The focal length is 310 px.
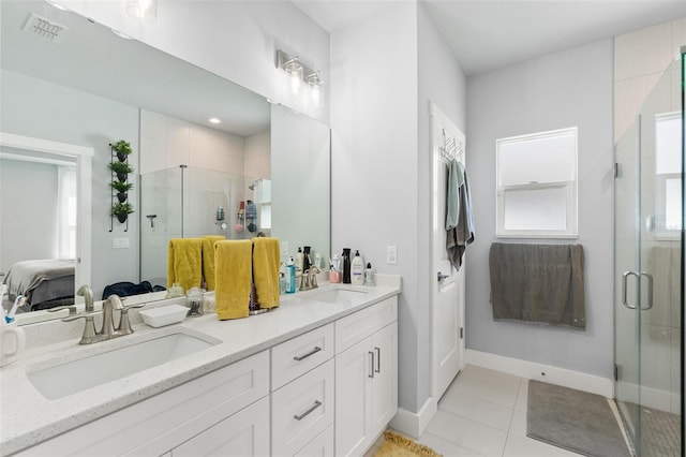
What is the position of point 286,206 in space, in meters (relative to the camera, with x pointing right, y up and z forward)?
(-0.38, 0.15, 2.13)

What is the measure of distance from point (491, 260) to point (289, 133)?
2.12 metres

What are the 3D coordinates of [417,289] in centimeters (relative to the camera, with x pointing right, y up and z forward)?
(48, -39, 203)

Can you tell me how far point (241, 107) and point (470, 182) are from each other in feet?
7.42

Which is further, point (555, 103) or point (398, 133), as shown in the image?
point (555, 103)

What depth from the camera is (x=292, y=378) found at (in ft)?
4.10

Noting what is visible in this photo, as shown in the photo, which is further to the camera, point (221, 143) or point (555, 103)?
point (555, 103)

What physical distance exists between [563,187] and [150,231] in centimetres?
309

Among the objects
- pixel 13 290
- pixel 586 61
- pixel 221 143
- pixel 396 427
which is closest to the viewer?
pixel 13 290

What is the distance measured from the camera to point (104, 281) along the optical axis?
4.23ft

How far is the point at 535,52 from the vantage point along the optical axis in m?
2.69

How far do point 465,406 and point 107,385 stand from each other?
7.72 feet

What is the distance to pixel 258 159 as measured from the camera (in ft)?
6.26

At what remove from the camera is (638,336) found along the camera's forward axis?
6.35 ft

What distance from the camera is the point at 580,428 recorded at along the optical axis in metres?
2.07

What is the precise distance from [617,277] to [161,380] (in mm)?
3024

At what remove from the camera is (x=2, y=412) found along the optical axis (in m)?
0.70

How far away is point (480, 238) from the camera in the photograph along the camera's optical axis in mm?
3029

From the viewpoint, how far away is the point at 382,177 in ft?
7.12

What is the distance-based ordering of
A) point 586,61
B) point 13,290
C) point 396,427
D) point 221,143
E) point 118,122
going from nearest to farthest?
point 13,290 < point 118,122 < point 221,143 < point 396,427 < point 586,61

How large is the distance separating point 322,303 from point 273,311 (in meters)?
0.28

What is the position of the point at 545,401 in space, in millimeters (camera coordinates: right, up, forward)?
(1540, -1319, 2391)

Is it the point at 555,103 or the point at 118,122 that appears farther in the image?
the point at 555,103
